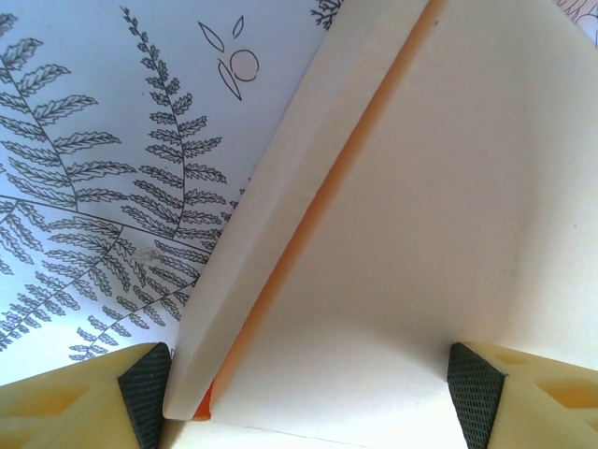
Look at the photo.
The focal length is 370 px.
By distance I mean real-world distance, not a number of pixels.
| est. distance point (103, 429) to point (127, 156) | 61 mm |
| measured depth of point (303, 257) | 75 mm |
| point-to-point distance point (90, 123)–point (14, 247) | 39 mm |
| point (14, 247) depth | 93 mm |
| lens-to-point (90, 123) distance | 87 mm |
